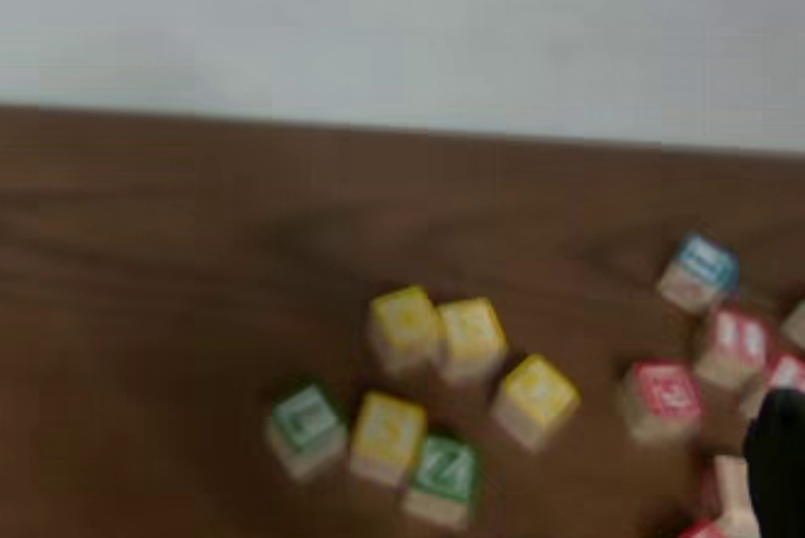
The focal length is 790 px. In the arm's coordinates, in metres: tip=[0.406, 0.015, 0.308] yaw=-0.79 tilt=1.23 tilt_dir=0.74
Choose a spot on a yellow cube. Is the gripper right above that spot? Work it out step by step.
Yellow cube: at (473, 324)
Going straight down, the gripper lands: below the image
Offset right in the image ≈ 0.095 m
Offset up in the image ≈ 0.194 m
Image right, in the arm's axes = (cos(yaw), sin(yaw)) = (cos(-0.79), sin(-0.79)) = (0.704, -0.710)
Image up, in the arm's axes = (-sin(yaw), cos(yaw)) = (0.710, 0.704)
Move = offset right × image right + offset up × image up = 0.095 × (0.704, -0.710) + 0.194 × (0.710, 0.704) = (0.205, 0.069) m
Goal = tip + move = (0.406, 0.015) + (0.205, 0.069) = (0.611, 0.084) m
Length of the move = √(0.205² + 0.069²) = 0.216 m
Lined up (within 0.02 m)? 0.216 ≥ 0.02, so no
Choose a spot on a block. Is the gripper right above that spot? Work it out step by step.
Block: at (531, 410)
Going straight down, the gripper lands: below the image
Offset right in the image ≈ 0.122 m
Offset up in the image ≈ 0.147 m
Image right, in the arm's axes = (cos(yaw), sin(yaw)) = (cos(-0.79), sin(-0.79)) = (0.704, -0.710)
Image up, in the arm's axes = (-sin(yaw), cos(yaw)) = (0.710, 0.704)
Move = offset right × image right + offset up × image up = 0.122 × (0.704, -0.710) + 0.147 × (0.710, 0.704) = (0.190, 0.017) m
Goal = tip + move = (0.406, 0.015) + (0.190, 0.017) = (0.596, 0.032) m
Length of the move = √(0.190² + 0.017²) = 0.191 m
Lined up (within 0.02 m)? 0.191 ≥ 0.02, so no
